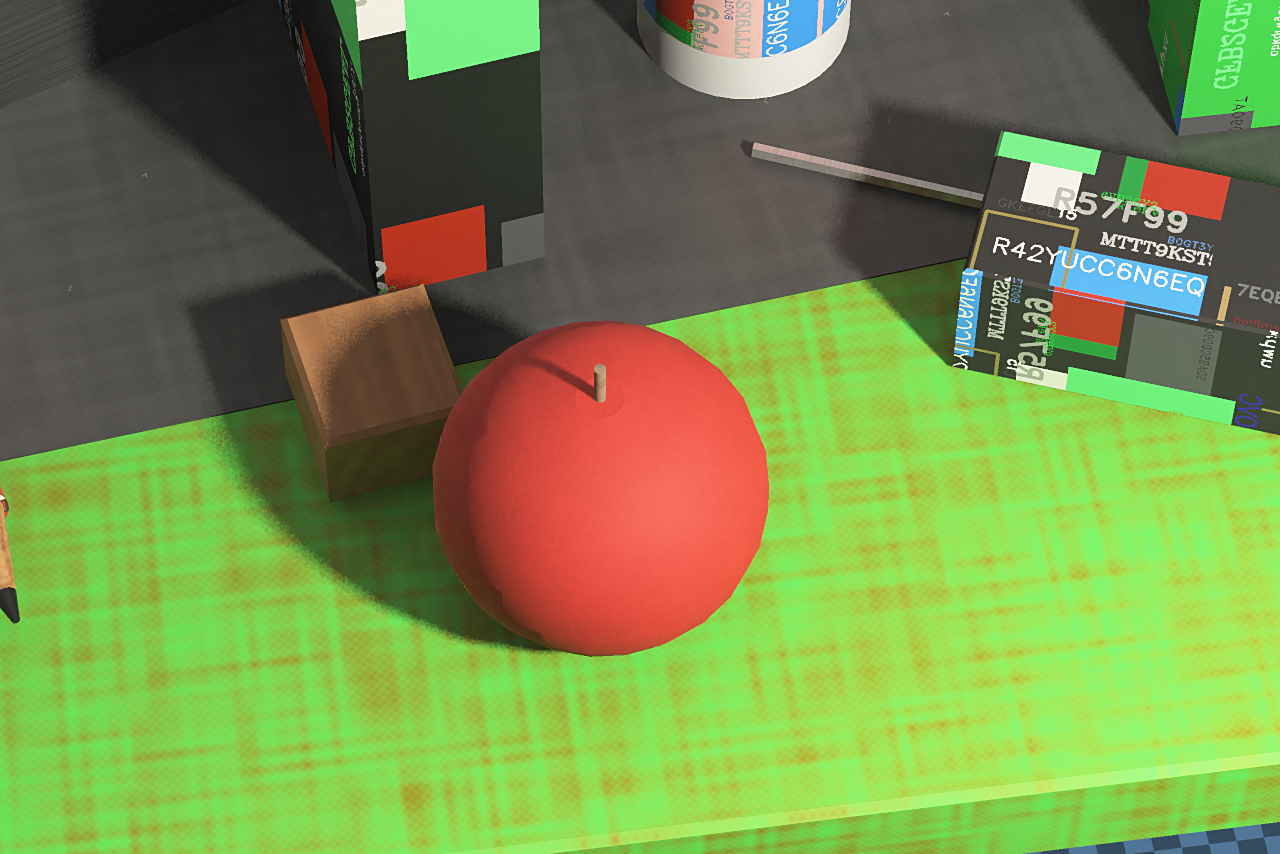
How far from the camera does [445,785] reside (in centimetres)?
91.6

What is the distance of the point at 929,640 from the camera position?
93.7 cm

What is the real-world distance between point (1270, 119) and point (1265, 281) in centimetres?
8.2

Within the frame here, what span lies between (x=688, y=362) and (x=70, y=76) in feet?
0.665

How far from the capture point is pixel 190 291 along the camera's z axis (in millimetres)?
991

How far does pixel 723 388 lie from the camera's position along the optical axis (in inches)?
35.76

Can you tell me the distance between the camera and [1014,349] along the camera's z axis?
0.967m

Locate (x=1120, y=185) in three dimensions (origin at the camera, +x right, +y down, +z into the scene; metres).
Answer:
(0.108, -0.054, 0.963)

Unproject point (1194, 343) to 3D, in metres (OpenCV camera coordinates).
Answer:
(0.123, -0.018, 0.949)

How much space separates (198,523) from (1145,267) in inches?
8.56

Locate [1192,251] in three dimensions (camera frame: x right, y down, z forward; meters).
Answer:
(0.123, -0.039, 0.952)

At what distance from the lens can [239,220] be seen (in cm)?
100.3

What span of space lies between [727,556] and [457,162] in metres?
0.120

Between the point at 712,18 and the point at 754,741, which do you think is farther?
the point at 712,18

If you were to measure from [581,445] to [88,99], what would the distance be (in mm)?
199

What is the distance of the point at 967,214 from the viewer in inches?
39.57

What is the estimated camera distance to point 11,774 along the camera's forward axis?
3.008 ft

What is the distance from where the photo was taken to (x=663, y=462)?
888 mm

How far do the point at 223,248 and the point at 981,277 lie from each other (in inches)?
7.06
